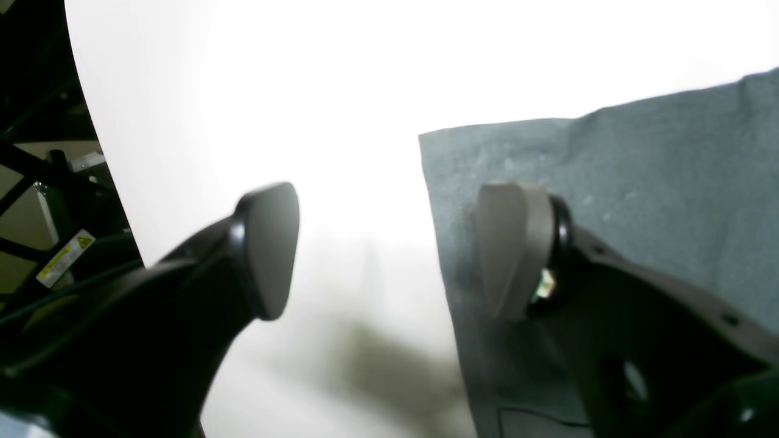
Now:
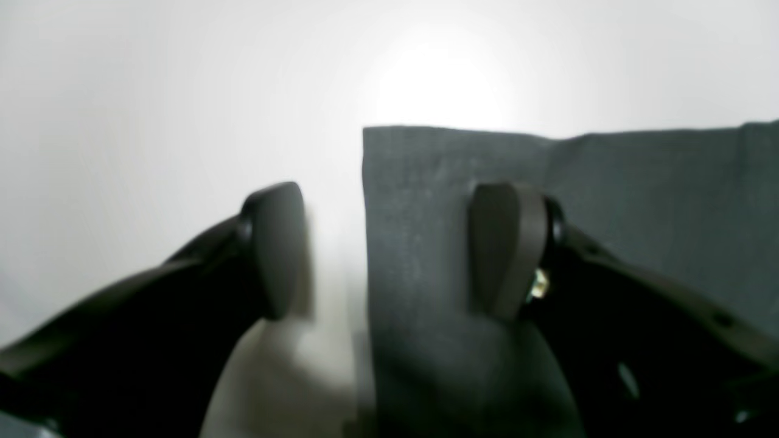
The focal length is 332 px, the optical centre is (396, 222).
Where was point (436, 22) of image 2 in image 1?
[462, 40]
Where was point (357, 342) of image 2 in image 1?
[437, 292]
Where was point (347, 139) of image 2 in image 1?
[407, 143]
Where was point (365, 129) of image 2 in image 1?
[419, 136]
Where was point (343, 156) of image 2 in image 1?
[407, 156]
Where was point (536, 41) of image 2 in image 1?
[546, 37]
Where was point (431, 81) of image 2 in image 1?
[465, 87]
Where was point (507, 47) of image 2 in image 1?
[522, 47]
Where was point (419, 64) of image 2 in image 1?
[453, 76]
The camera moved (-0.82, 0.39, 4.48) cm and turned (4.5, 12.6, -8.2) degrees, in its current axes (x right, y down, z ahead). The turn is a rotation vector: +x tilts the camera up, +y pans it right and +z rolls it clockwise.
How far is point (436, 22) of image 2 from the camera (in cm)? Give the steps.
Same point in image 1: (462, 40)
Lens distortion: small
With the camera's turn undone = (462, 40) rotated by (-4.5, -12.6, 8.2) degrees = (409, 82)
Parallax in y = 82 - 22 = 60 px
Pixels from centre = 82 - 222 = -140 px
Depth = (focal length · move down - pixels from centre · move ahead) / parallax = (332 · 0.39 - (-140) · 4.48) / 60 = (129.48 - (-627.2)) / 60 = 756.68 / 60 = 12.6 cm
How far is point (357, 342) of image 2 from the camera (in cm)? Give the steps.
Same point in image 1: (437, 292)
Lens distortion: small
With the camera's turn undone = (437, 292) rotated by (-4.5, -12.6, 8.2) degrees = (351, 320)
Parallax in y = 320 - 342 = -22 px
Pixels from centre = 320 - 222 = 98 px
Depth = (focal length · move down - pixels from centre · move ahead) / parallax = (332 · 0.39 - 98 · 4.48) / (-22) = (129.48 - 439.04) / (-22) = -309.56 / (-22) = 14.1 cm
